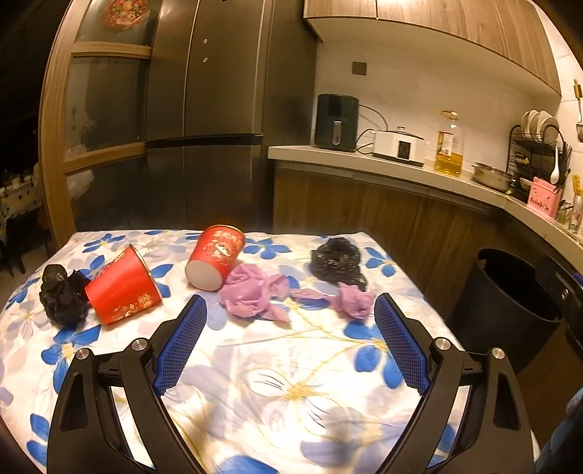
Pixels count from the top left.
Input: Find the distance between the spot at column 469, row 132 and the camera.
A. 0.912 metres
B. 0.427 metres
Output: A.
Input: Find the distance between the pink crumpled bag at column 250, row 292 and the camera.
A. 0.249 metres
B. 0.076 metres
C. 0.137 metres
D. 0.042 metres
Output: A.
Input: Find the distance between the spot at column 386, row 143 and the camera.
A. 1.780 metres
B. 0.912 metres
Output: B.
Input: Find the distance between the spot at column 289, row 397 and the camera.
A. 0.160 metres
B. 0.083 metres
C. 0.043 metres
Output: A.
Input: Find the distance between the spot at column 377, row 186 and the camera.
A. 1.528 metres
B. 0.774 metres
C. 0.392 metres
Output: B.
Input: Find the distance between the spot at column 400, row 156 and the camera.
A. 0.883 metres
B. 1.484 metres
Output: A.
